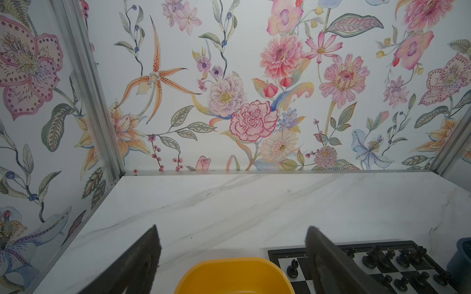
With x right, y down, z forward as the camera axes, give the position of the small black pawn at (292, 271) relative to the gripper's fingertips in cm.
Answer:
(10.2, 15.5, 18.9)
